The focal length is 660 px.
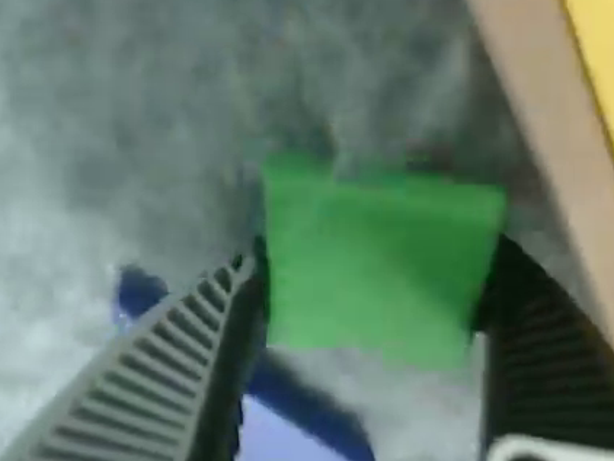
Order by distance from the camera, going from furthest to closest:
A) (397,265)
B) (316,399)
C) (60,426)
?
(316,399) > (397,265) > (60,426)

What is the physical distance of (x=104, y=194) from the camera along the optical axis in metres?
0.11

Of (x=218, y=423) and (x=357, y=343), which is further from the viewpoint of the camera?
(x=357, y=343)

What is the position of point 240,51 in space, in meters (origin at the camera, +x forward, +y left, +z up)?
(0.095, 0.010, 0.026)

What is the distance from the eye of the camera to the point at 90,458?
0.263ft

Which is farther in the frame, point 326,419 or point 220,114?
point 326,419

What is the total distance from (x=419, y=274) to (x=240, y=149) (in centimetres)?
3.5

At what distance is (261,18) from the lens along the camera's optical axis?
0.09m

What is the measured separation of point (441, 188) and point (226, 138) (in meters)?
0.04

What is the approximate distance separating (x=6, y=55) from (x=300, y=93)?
42mm

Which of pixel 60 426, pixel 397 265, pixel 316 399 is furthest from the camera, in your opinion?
pixel 316 399

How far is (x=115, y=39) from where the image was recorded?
3.65 inches

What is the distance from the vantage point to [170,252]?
4.52 inches

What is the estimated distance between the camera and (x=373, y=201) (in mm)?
101

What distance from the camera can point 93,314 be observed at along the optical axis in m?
0.12

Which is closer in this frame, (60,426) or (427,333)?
(60,426)

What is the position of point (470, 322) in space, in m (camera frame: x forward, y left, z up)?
(0.111, -0.027, -0.015)

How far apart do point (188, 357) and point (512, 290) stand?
0.167ft

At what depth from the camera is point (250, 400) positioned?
122mm

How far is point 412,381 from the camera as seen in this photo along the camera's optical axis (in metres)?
0.13

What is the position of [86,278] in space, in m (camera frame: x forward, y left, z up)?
(0.116, 0.038, -0.008)

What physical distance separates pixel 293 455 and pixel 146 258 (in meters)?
0.05

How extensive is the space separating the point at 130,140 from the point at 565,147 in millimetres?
66
